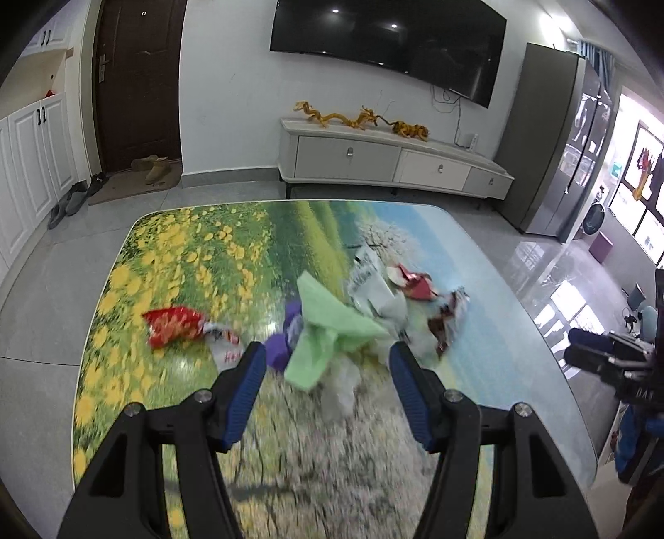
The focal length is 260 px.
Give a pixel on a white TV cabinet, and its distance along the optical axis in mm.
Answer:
(394, 161), 1304 mm

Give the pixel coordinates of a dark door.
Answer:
[137, 83]

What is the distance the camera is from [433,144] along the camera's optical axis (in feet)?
4.543

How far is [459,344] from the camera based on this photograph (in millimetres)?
248

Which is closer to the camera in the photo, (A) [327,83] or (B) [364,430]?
(B) [364,430]

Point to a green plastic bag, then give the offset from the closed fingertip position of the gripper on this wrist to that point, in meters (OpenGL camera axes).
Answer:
[328, 332], offset (0.000, -0.003, -0.048)

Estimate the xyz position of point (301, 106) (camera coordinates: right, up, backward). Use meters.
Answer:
(-0.135, 0.874, -1.068)

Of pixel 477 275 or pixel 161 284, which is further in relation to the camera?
pixel 477 275

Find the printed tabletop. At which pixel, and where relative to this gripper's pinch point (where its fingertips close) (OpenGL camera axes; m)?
(174, 257), offset (-0.193, 0.063, -0.148)

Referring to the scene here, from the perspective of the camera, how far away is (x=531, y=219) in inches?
59.64

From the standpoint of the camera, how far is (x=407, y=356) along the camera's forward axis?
99 millimetres

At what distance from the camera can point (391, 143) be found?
121.3 cm

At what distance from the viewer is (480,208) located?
1.807 m

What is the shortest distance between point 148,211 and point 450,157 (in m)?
1.839

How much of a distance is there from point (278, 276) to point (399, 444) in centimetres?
21.1

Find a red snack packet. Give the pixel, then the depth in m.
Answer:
[172,326], 0.193 m

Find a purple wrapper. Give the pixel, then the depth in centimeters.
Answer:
(278, 348), 19.6 centimeters

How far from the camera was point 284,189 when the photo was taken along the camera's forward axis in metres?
1.406

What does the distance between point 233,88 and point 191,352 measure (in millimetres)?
1409

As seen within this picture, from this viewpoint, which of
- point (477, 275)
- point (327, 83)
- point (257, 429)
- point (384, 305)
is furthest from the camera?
point (327, 83)

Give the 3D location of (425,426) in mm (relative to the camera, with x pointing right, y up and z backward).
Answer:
(31, -46, -66)

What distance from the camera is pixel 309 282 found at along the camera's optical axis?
19.6 cm

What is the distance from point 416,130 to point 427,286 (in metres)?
1.481
